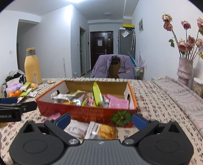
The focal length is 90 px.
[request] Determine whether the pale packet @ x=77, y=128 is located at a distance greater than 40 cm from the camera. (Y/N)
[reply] N.
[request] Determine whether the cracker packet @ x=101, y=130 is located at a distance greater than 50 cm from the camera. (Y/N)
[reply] N.
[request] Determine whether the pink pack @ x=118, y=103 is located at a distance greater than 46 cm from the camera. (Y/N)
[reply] N.
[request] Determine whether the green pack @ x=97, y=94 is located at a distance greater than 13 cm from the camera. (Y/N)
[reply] Y.
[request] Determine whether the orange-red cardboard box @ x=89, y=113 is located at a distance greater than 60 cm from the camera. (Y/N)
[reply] N.
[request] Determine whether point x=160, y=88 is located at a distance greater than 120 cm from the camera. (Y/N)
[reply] N.
